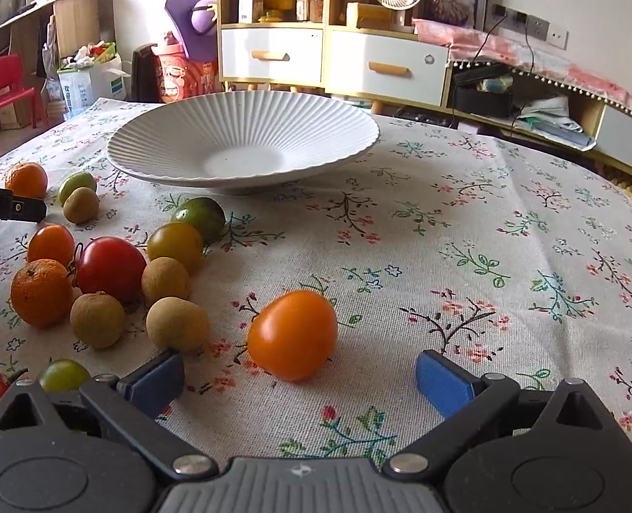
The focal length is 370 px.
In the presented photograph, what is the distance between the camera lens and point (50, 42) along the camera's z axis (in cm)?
114.6

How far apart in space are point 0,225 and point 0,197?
81 millimetres

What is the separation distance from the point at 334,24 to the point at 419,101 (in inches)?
14.39

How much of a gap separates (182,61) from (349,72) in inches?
25.00

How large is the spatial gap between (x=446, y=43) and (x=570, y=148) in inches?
19.42

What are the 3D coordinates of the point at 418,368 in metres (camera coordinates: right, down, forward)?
(0.041, 0.044, 0.137)

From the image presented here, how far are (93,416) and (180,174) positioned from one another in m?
0.213

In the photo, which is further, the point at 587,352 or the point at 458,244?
the point at 458,244

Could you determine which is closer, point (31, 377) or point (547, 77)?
point (31, 377)

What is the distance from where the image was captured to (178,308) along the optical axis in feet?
0.449

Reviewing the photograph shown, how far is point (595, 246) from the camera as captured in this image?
0.734 feet

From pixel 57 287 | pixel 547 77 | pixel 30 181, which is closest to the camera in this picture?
pixel 57 287

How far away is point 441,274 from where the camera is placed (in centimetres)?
19.4

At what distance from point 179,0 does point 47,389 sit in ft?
4.608

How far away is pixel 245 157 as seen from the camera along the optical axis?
295 millimetres

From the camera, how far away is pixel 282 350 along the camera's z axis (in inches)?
5.07

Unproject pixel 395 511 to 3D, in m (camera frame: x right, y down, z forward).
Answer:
(0.012, 0.037, 0.044)

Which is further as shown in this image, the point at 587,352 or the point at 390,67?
the point at 390,67

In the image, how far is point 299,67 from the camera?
3.553 ft

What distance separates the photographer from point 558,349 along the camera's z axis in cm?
14.7

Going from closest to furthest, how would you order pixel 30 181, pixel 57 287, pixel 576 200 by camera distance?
pixel 57 287 → pixel 30 181 → pixel 576 200

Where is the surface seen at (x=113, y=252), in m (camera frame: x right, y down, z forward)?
(-0.098, -0.003, 0.159)

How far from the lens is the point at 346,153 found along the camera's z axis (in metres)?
0.243
